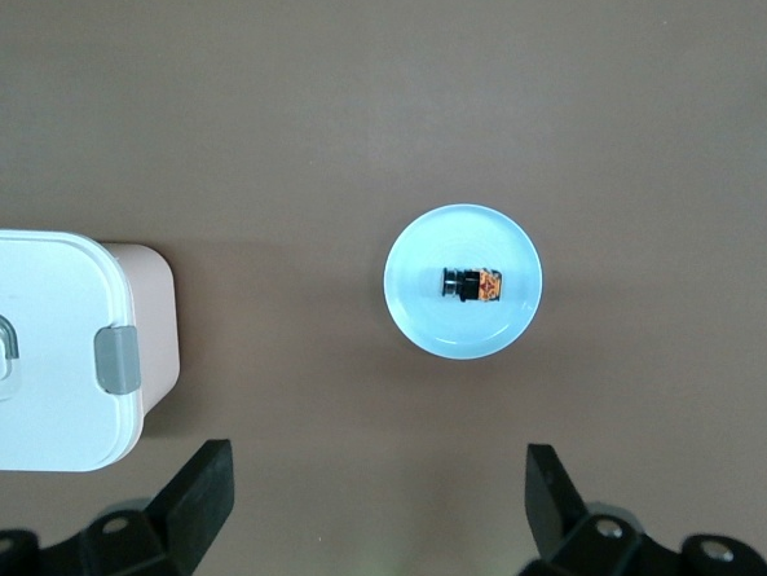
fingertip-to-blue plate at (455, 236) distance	44.2 centimeters
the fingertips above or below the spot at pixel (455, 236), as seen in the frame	below
